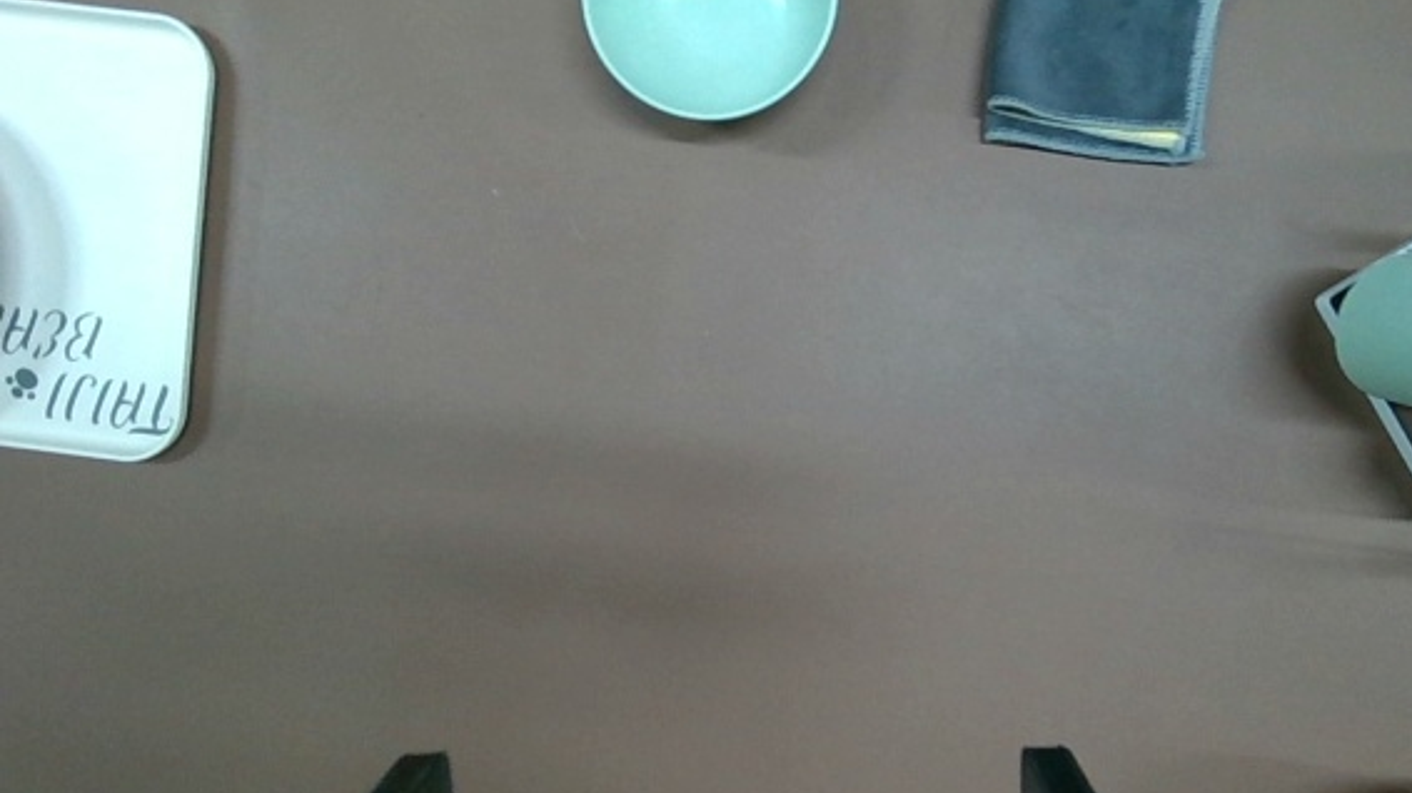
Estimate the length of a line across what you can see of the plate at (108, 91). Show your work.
True size ≈ 26.9 cm
Opposite edges: (107, 8), (107, 457)
Size in pixels = 457 − 8 = 449 px
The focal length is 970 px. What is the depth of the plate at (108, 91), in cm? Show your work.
Depth = focal length × true size ÷ size in pixels = 970 × 26.9 ÷ 449 = 58.1 cm
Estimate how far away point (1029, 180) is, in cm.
55.4
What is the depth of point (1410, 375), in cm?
45.8
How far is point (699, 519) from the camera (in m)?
0.57
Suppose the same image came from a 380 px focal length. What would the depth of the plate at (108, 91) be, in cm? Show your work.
Depth = focal length × true size ÷ size in pixels = 380 × 26.9 ÷ 449 = 22.8 cm
